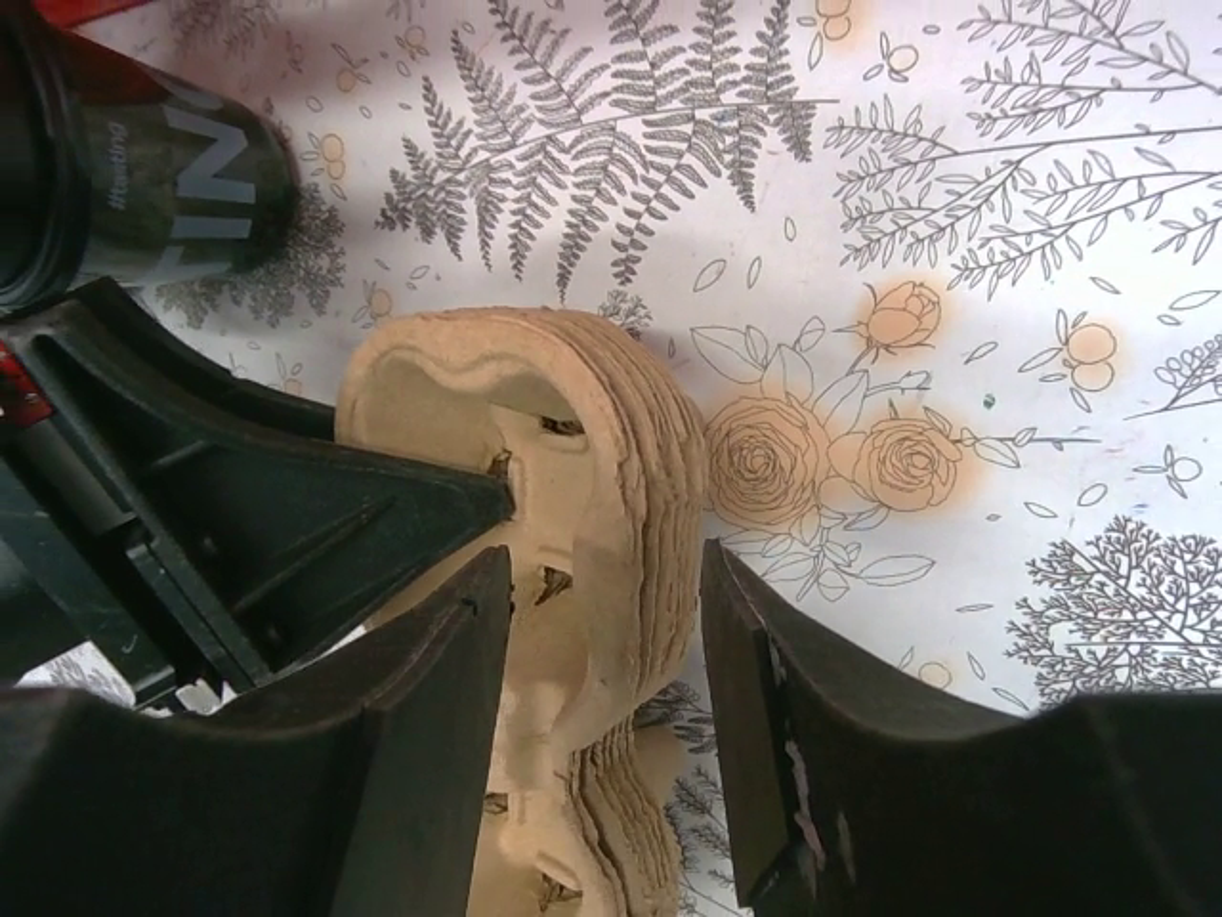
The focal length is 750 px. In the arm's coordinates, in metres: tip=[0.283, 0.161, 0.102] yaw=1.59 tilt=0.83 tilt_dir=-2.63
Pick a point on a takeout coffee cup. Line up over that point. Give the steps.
Takeout coffee cup: pixel (142, 180)
Spot straight below the gripper: (620, 554)
Offset right in the picture ≈ -0.171 m
Offset up in the picture ≈ 0.092 m
Picture right, in the arm's axes = (cos(yaw), sin(yaw)) = (cos(1.59), sin(1.59)) = (-0.019, 1.000)
Picture up, in the arm's axes = (-sin(yaw), cos(yaw)) = (-1.000, -0.019)
Move = offset right × picture right + offset up × picture up = -0.171 × (-0.019, 1.000) + 0.092 × (-1.000, -0.019) = (-0.089, -0.173) m
Target = tip + move = (0.283, 0.161) + (-0.089, -0.173) = (0.194, -0.012) m
Length of the move = √((-0.089)² + (-0.173)²) = 0.195 m
Lined up before the move (within 0.02 m)? 0.195 ≥ 0.02, so no
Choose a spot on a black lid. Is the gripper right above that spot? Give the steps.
Black lid: pixel (44, 180)
Spot straight below the gripper: (620, 554)
Offset right in the picture ≈ -0.172 m
Offset up in the picture ≈ 0.087 m
Picture right, in the arm's axes = (cos(yaw), sin(yaw)) = (cos(1.59), sin(1.59)) = (-0.019, 1.000)
Picture up, in the arm's axes = (-sin(yaw), cos(yaw)) = (-1.000, -0.019)
Move = offset right × picture right + offset up × picture up = -0.172 × (-0.019, 1.000) + 0.087 × (-1.000, -0.019) = (-0.084, -0.174) m
Target = tip + move = (0.283, 0.161) + (-0.084, -0.174) = (0.199, -0.013) m
Length of the move = √((-0.084)² + (-0.174)²) = 0.193 m
Lined up (within 0.02 m)? 0.193 ≥ 0.02, so no
